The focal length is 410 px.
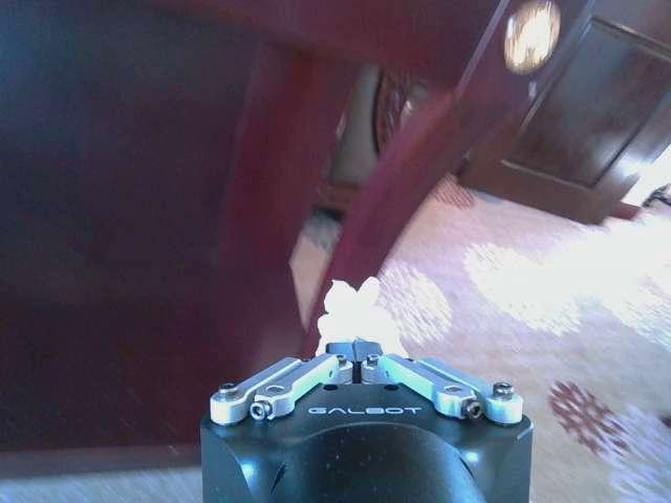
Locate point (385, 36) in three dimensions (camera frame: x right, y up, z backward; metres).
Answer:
(0.038, 0.154, -0.289)

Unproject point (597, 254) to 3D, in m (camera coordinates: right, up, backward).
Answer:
(1.228, -0.002, -1.883)

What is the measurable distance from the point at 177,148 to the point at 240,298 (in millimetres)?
329

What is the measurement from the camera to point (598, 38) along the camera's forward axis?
1.584m

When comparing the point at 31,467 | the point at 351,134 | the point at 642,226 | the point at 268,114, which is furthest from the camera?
the point at 642,226

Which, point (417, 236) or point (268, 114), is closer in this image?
point (268, 114)

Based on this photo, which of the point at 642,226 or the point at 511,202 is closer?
the point at 511,202

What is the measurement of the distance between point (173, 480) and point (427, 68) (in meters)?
0.680

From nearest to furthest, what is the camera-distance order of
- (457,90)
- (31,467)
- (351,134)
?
(457,90), (31,467), (351,134)

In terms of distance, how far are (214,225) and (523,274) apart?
1.168 meters

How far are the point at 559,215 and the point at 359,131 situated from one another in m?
1.466

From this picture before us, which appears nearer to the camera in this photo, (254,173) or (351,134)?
(254,173)

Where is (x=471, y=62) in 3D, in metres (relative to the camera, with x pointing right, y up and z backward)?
(0.107, 0.146, -0.312)

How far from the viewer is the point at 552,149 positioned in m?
1.874

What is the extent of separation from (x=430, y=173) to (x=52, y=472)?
66.2 centimetres

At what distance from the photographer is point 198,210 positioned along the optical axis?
2.718ft

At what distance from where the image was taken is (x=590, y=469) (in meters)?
0.926

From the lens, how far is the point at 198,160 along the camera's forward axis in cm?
76.1

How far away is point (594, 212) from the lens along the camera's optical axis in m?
2.104

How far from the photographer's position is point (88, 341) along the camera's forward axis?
2.278 feet

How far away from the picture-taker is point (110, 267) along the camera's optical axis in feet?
2.675

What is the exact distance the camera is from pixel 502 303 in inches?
52.16

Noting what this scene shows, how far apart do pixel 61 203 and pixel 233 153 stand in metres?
0.329
